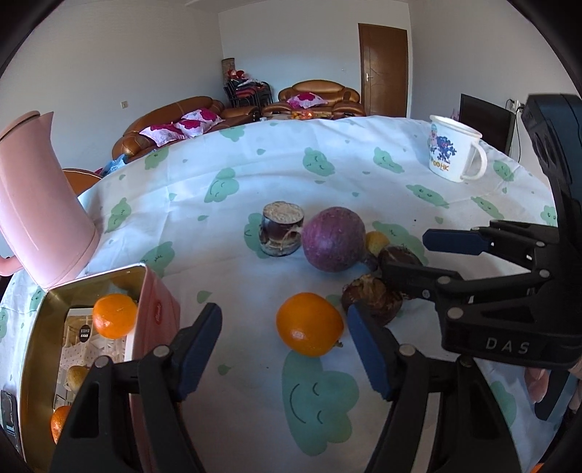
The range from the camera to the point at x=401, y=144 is 33.2 cm.
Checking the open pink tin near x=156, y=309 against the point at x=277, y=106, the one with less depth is the open pink tin near x=156, y=309.
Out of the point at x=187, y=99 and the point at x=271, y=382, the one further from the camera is the point at x=187, y=99.
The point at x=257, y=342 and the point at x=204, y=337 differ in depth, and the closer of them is the point at x=204, y=337.
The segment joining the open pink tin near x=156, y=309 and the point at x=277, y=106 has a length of 344.0 cm.
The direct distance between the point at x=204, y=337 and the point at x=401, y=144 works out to 41.5 cm.
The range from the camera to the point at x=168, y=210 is 26.7 cm.
